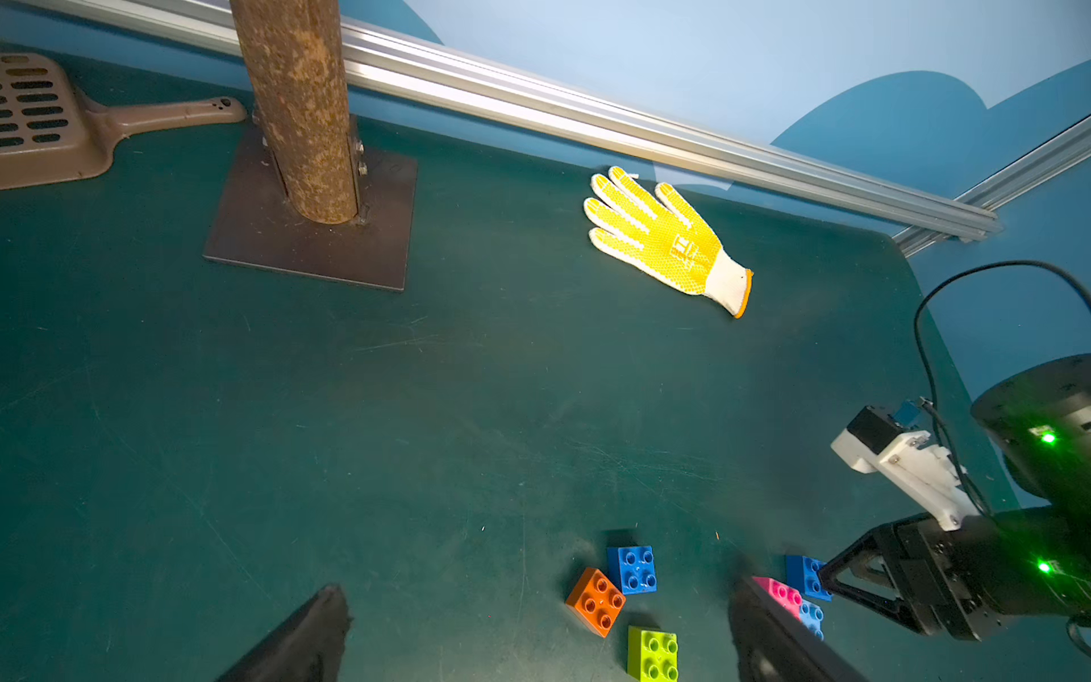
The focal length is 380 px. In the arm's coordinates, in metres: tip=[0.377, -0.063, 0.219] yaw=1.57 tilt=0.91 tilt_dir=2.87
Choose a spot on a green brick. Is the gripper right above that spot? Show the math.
Green brick: at (653, 647)
Spot straight below the gripper: (446, 546)
Error right in the image ≈ 0.155 m
Error up in the image ≈ -0.066 m
Image right, in the arm's axes = (cos(yaw), sin(yaw)) = (cos(1.57), sin(1.57)) = (0.001, 1.000)
Image up, in the arm's axes = (-sin(yaw), cos(yaw)) = (-1.000, 0.001)
Move = error right × image right + error up × image up = 0.155 × (0.001, 1.000) + (-0.066) × (-1.000, 0.001) = (0.066, 0.155) m
Target = tip + move = (0.377, -0.063) + (0.066, 0.155) = (0.443, 0.092) m
Length of the move = √(0.066² + 0.155²) = 0.168 m
Lined up (within 0.02 m)? 0.168 ≥ 0.02, so no
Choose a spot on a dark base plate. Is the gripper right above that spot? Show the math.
Dark base plate: at (263, 235)
Spot straight below the gripper: (446, 546)
Error right in the image ≈ -0.164 m
Error up in the image ≈ 0.215 m
Image right, in the arm's axes = (cos(yaw), sin(yaw)) = (cos(1.57), sin(1.57)) = (0.001, 1.000)
Image up, in the arm's axes = (-sin(yaw), cos(yaw)) = (-1.000, 0.001)
Move = error right × image right + error up × image up = -0.164 × (0.001, 1.000) + 0.215 × (-1.000, 0.001) = (-0.215, -0.164) m
Target = tip + move = (0.377, -0.063) + (-0.215, -0.164) = (0.162, -0.227) m
Length of the move = √((-0.215)² + (-0.164)²) = 0.270 m
Lined up (within 0.02 m)? 0.270 ≥ 0.02, so no
